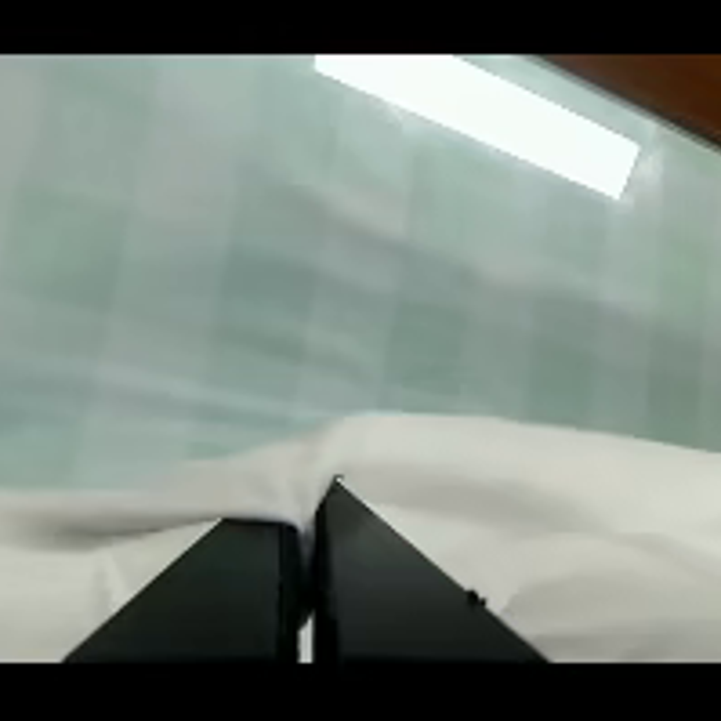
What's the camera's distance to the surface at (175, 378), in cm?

32 centimetres

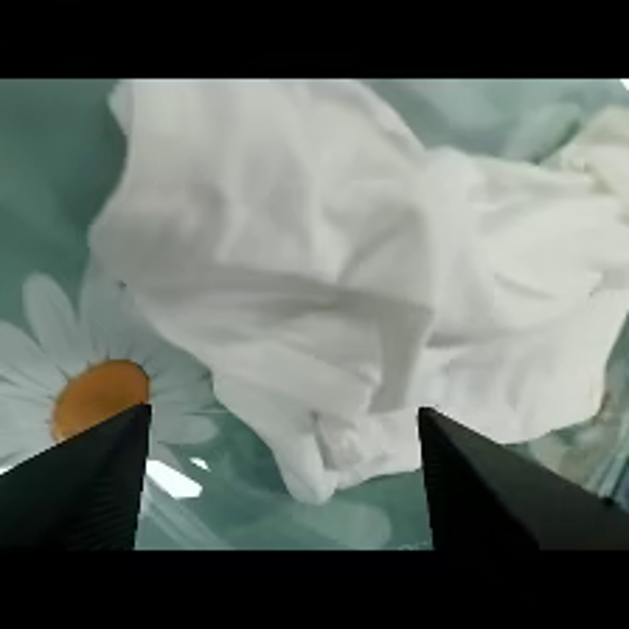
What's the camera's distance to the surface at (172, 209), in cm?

23 centimetres

